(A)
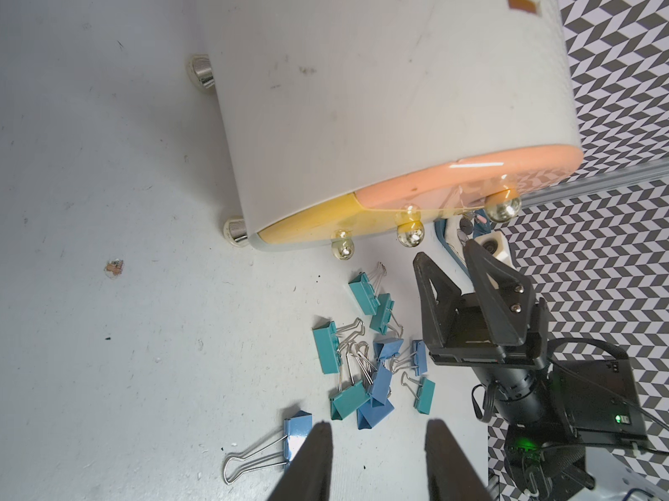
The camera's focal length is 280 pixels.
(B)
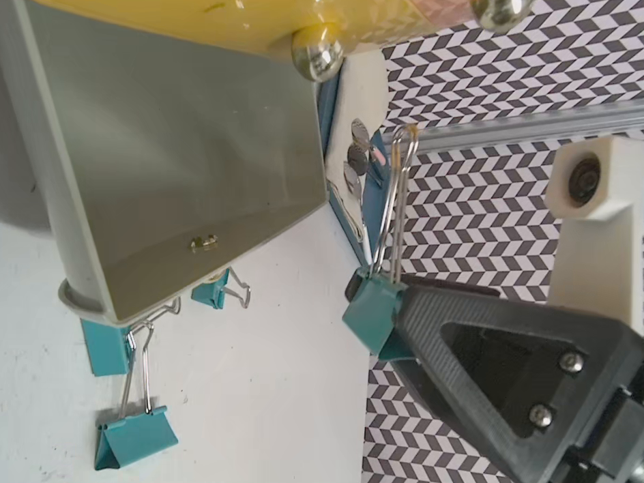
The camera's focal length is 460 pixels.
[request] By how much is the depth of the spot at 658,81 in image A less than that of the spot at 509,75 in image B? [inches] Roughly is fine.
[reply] 13 in
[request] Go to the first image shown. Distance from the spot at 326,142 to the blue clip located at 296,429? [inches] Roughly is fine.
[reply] 10 in
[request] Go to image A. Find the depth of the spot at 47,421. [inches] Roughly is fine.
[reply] 7 in
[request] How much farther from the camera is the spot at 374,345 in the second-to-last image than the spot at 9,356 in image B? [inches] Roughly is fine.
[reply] 8 in
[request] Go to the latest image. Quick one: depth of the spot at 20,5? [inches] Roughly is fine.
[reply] 5 in
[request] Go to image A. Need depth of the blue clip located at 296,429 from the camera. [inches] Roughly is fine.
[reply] 11 in
